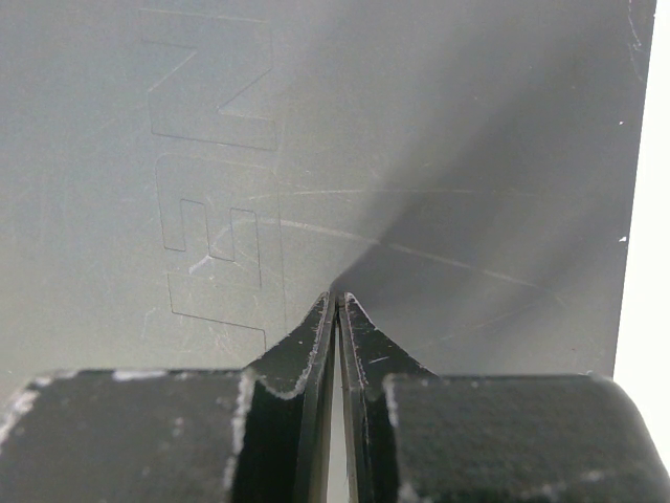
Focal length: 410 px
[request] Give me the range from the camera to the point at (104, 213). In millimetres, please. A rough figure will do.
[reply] It's 160 millimeters away.
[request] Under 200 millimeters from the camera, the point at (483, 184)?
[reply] yes
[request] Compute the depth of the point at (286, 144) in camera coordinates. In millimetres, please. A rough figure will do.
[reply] 145 millimeters.
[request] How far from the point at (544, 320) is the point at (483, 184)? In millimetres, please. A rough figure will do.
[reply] roughly 53 millimeters
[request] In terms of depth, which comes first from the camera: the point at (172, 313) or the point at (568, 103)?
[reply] Pretty sure it's the point at (568, 103).
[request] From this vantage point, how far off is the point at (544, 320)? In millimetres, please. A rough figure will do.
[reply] It's roughly 144 millimeters from the lens.
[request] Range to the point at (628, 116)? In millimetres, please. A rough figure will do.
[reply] About 128 millimeters.
